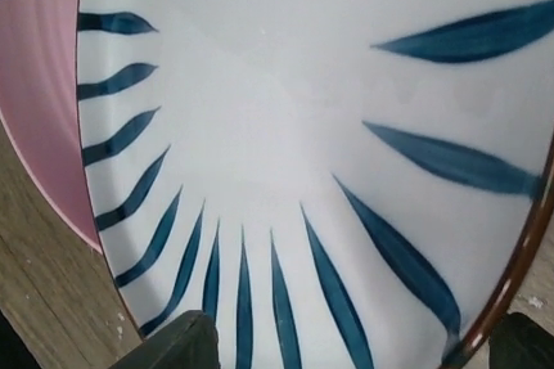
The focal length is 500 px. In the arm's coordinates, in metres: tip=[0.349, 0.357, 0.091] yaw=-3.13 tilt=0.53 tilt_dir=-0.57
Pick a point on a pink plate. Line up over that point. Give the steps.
Pink plate: pixel (25, 31)
Spot straight below the gripper: (457, 234)
Gap right in the picture ≈ -0.193 m
Gap up in the picture ≈ 0.071 m
Picture right, in the arm's axes = (cos(yaw), sin(yaw)) = (cos(-3.13), sin(-3.13)) = (-1.000, -0.012)
Picture up, in the arm's axes = (-sin(yaw), cos(yaw)) = (0.012, -1.000)
Move = gap right * picture right + gap up * picture up = -0.193 * (-1.000, -0.012) + 0.071 * (0.012, -1.000) = (0.194, -0.069) m
Target = tip + move = (0.349, 0.357) + (0.194, -0.069) = (0.543, 0.288) m
Distance to move = sqrt(0.194^2 + (-0.069)^2) = 0.206 m
Lined up before the move (within 0.02 m)? 0.206 >= 0.02, so no
